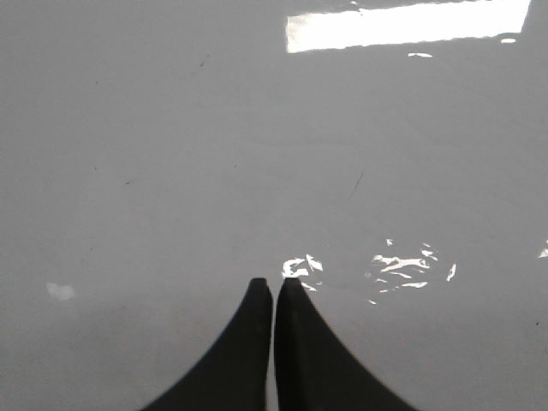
> Need depth of the point at [319, 362] from the camera. [mm] No need to be exact. Format: JSON
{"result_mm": 74}
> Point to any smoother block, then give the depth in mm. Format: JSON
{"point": null, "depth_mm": null}
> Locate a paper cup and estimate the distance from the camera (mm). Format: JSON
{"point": null, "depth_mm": null}
> Please tell me the depth of the point at [318, 224] as seen from the camera. [mm] No need to be exact. Format: JSON
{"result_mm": 212}
